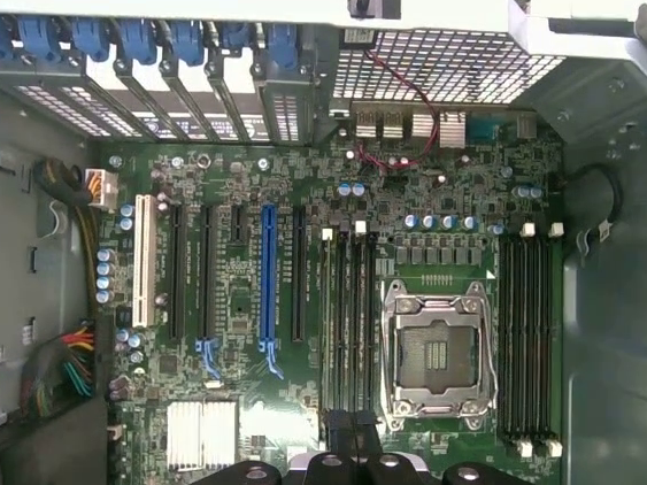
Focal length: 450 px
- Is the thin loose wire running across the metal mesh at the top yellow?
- No, it's red.
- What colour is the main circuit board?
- Green
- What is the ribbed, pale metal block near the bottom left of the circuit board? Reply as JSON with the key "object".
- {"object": "heatsink"}
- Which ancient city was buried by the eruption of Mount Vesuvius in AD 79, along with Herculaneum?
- The Roman city of Pompeii was buried by the eruption.
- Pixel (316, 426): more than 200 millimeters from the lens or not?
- yes
